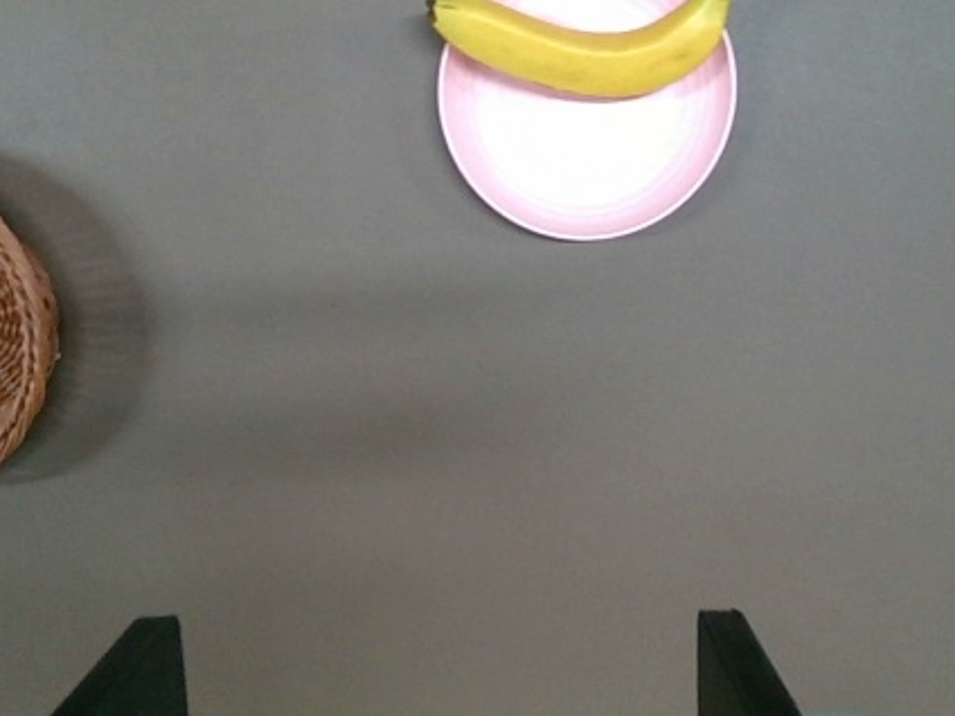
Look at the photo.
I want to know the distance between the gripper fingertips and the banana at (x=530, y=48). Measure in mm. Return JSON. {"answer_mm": 446}
